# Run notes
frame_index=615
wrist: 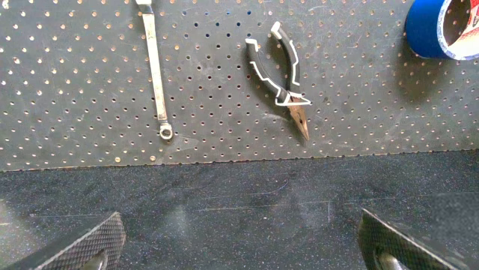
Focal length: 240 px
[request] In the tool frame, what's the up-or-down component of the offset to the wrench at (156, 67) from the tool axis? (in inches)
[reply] Up 0.5 in
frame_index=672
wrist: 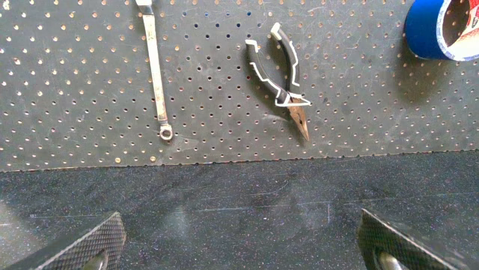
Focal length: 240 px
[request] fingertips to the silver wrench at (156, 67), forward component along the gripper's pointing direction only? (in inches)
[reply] 9.4 in
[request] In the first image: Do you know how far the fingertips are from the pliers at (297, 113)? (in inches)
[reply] 10.8 in
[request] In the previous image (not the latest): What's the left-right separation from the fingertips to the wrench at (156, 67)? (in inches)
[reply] Left 4.6 in
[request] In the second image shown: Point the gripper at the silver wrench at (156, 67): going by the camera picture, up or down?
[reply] Up
